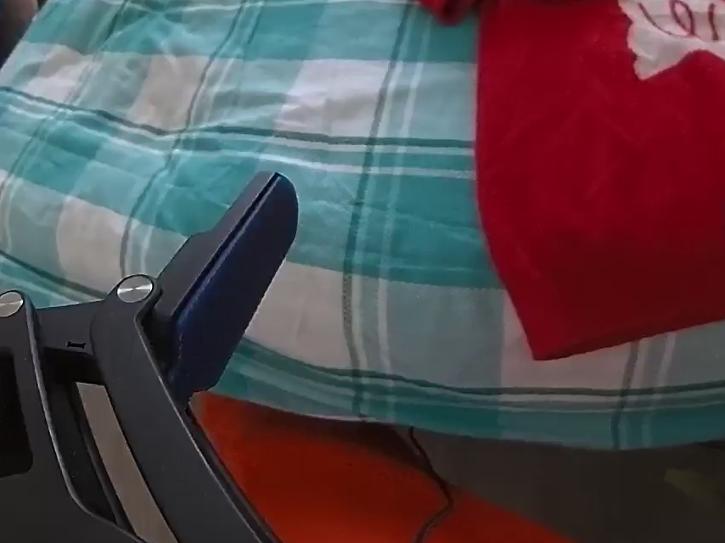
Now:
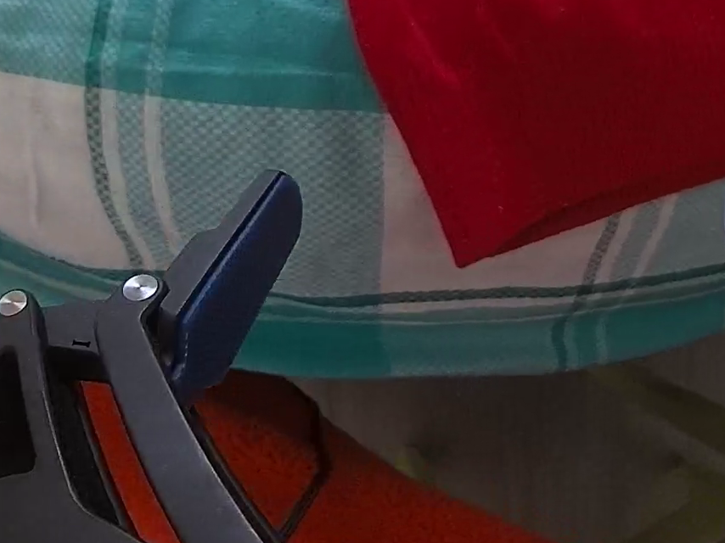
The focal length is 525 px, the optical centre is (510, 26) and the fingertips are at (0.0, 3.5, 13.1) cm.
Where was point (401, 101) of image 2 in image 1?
[512, 284]
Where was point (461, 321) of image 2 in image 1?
[549, 410]
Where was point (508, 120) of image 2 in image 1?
[566, 294]
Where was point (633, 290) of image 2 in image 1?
[660, 395]
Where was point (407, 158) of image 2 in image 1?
[516, 311]
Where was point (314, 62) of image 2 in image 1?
[469, 265]
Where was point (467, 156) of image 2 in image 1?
[543, 310]
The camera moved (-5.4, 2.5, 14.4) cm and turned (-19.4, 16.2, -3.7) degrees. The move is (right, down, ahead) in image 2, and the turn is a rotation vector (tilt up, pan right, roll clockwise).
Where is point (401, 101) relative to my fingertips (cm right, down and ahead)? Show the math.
In image 1: (512, 284)
Lens distortion: significant, but it mostly cancels in the depth
With the camera's turn undone = (512, 284) rotated by (19.4, -16.2, 3.7) degrees = (355, 88)
Disparity in x = 355 - 401 = -46 px
Pixels from centre = 355 - 510 = -155 px
Depth = (focal length * move right - pixels from centre * move ahead) / disparity = (525 * (-5.4) - (-155) * 14.4) / (-46) = (-2835 - (-2232)) / (-46) = -603 / (-46) = 13.1 cm
Right of the camera = (x - centre x) * depth / focal length = (401 - 510) * 13.1 / 525 = -2.7 cm
Down from the camera = (y - centre y) * depth / focal length = (101 - 26) * 13.1 / 525 = 1.9 cm
Offset = (right, down, depth) - fingertips = (-2.7, 1.9, 13.1) - (0.0, 3.5, 13.1) = (-2.7, -1.6, 0.0) cm
Between the fingers? maybe
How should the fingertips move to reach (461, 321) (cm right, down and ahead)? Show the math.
In image 1: (549, 410)
Lens distortion: too large to triangulate
Depth ~ 17.2 cm
Right of the camera ~ -1.8 cm
Down from the camera ~ 11.0 cm
Offset = (right, down, depth) - fingertips = (-1.8, 11.0, 17.2) - (0.0, 3.5, 13.1) = (-1.8, 7.5, 4.1) cm
Between the fingers? no
